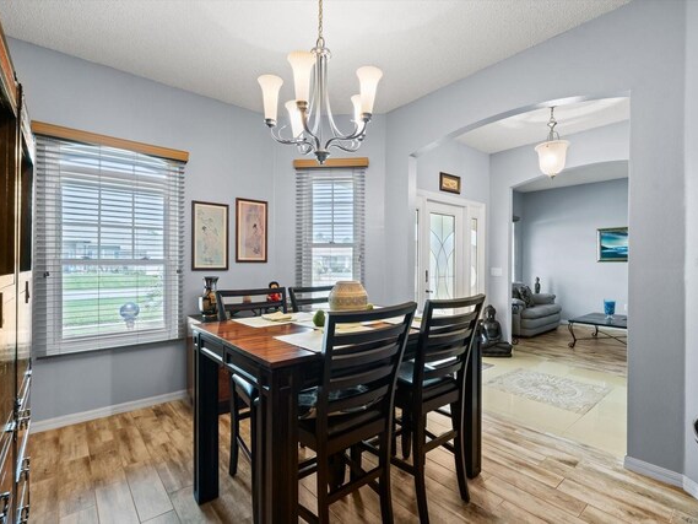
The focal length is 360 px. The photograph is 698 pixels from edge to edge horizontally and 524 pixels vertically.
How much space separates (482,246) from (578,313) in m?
3.43

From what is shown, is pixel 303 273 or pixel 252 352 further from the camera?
pixel 303 273

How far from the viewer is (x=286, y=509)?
1377 millimetres

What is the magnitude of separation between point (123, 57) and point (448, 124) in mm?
2769

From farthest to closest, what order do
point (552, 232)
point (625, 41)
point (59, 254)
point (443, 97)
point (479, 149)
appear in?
point (552, 232), point (479, 149), point (443, 97), point (59, 254), point (625, 41)

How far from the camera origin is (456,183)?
15.8 ft

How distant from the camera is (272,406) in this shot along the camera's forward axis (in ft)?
4.41

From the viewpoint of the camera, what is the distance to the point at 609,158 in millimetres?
4273

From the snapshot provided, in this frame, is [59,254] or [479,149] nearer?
[59,254]

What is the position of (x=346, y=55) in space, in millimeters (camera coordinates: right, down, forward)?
(-20, -1624, 2821)

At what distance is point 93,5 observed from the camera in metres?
2.27

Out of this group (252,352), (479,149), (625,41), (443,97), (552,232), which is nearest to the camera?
(252,352)

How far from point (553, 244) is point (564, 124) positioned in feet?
13.0

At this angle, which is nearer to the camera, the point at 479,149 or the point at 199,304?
the point at 199,304

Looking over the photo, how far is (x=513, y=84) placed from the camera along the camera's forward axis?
9.26 feet

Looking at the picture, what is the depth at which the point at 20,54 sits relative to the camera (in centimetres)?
260

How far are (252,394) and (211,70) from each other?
2.70 meters

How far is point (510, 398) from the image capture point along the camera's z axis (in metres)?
3.38

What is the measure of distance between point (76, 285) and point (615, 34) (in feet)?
14.0

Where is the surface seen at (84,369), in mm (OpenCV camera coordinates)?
(-2132, 870, 2880)

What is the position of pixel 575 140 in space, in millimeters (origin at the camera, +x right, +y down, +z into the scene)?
(2896, -1547, 4559)

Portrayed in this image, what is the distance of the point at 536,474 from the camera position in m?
2.16

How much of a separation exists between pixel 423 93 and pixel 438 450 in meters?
3.10
